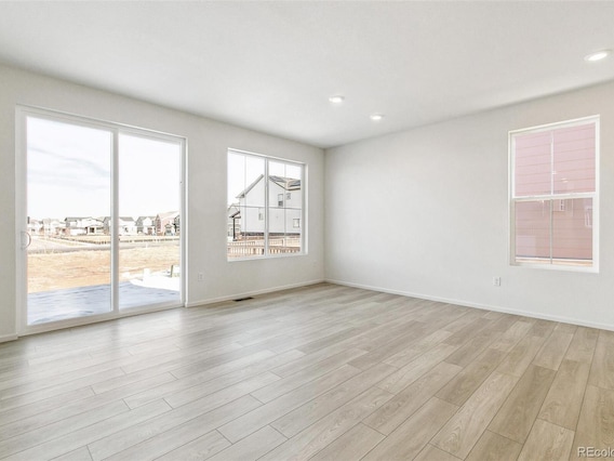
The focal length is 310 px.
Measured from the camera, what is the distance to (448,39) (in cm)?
264

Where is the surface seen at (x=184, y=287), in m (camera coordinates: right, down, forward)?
(-1.78, 0.82, 4.44)

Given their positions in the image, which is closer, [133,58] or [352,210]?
[133,58]

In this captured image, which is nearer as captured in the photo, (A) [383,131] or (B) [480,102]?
(B) [480,102]

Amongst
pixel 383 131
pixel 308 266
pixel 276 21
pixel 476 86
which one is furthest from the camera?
pixel 308 266

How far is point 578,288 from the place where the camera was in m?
3.69

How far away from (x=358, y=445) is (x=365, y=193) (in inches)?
180

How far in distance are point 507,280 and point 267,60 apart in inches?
158

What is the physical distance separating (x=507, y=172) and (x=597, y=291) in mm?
1701

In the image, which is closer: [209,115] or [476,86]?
[476,86]

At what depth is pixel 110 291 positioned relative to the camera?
3830 mm

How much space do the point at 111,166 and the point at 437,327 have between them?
14.4 feet

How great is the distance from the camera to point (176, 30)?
251cm

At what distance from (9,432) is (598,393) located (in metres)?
3.74

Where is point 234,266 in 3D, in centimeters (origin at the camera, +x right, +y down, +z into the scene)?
(-119, 59, 500)

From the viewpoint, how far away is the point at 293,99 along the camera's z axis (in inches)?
154

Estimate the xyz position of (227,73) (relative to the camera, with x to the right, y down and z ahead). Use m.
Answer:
(-0.83, -1.63, 3.20)

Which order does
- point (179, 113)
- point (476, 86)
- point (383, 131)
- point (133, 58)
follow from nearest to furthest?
point (133, 58), point (476, 86), point (179, 113), point (383, 131)

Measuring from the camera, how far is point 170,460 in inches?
59.6

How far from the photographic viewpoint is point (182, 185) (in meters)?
4.44

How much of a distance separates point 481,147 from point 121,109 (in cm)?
479

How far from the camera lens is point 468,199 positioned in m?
4.53

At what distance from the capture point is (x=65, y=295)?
355cm
